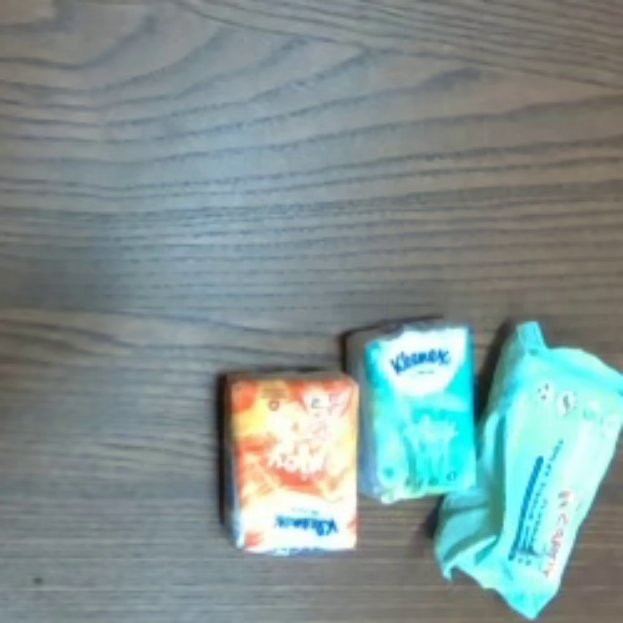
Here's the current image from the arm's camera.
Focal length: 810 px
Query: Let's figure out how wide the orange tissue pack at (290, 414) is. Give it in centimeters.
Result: Approx. 5.3 centimeters.
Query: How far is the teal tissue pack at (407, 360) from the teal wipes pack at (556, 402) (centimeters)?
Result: Approx. 8.1 centimeters.
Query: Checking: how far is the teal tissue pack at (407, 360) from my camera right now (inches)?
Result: Approx. 13.4 inches.
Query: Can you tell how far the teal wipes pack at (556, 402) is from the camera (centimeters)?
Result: Approx. 36.8 centimeters.
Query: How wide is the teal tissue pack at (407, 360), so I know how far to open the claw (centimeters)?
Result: Approx. 4.8 centimeters.
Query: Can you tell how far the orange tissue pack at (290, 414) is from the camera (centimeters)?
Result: Approx. 32.8 centimeters.
